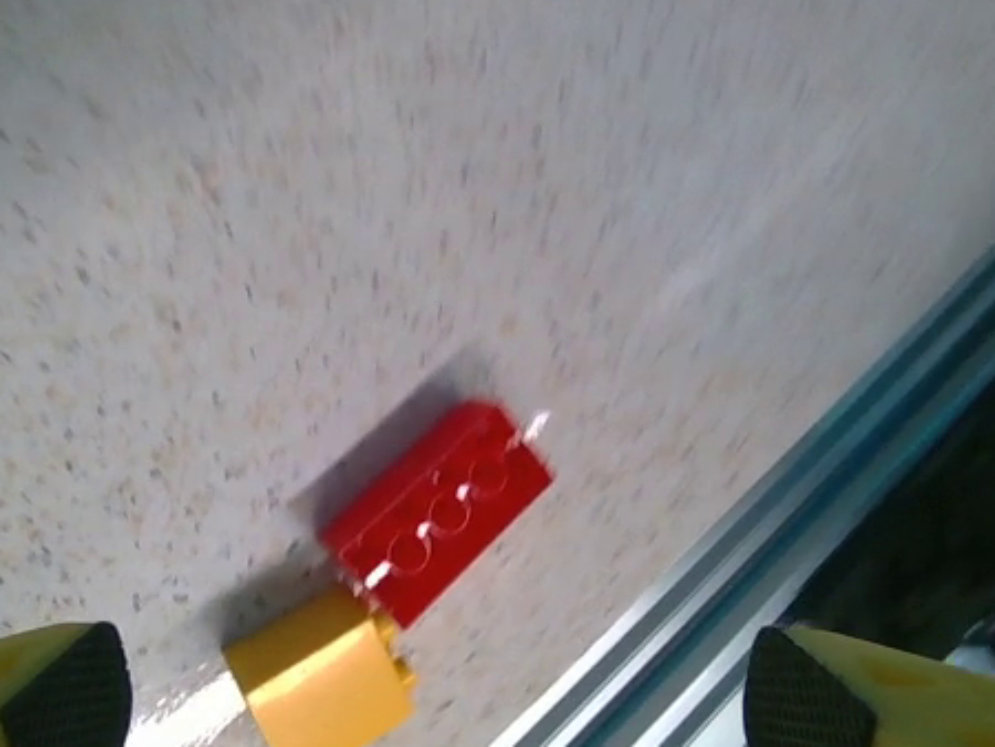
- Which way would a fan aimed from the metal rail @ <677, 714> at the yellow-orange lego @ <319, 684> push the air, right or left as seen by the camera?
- left
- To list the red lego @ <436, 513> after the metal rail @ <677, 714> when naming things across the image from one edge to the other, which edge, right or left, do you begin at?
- right
